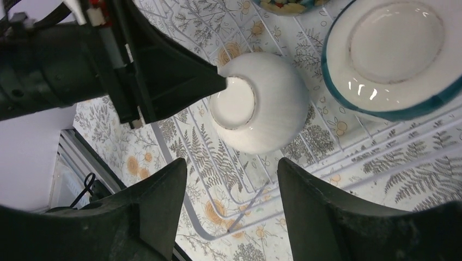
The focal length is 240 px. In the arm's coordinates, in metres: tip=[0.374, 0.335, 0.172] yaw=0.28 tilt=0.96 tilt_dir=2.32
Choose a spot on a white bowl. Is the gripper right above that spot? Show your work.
White bowl: pixel (259, 109)
Where the gripper would land: (306, 140)
Offset right in the image ≈ -0.020 m
Offset up in the image ≈ 0.037 m
Image right, in the arm's axes = (cos(yaw), sin(yaw)) = (cos(0.28), sin(0.28)) = (0.961, 0.276)
Image up, in the arm's axes = (-sin(yaw), cos(yaw)) = (-0.276, 0.961)
Move = offset right × image right + offset up × image up = -0.020 × (0.961, 0.276) + 0.037 × (-0.276, 0.961) = (-0.029, 0.030) m
Target = tip + move = (0.374, 0.335) + (-0.029, 0.030) = (0.345, 0.365) m
Distance to move = √((-0.029)² + 0.030²) = 0.042 m
Lined up (within 0.02 m)? 0.042 ≥ 0.02, so no
